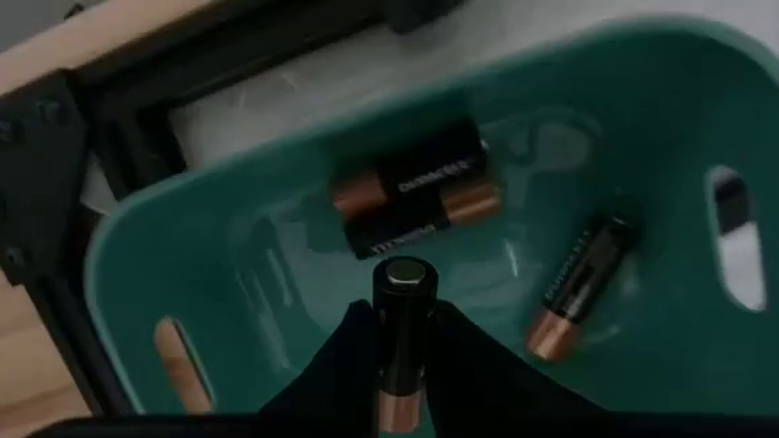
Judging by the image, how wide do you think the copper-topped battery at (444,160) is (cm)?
1.4 cm
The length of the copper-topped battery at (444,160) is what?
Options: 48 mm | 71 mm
48 mm
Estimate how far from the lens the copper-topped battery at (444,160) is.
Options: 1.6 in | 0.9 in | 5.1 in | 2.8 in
5.1 in
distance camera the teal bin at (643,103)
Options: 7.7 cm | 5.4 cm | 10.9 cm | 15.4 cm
10.9 cm
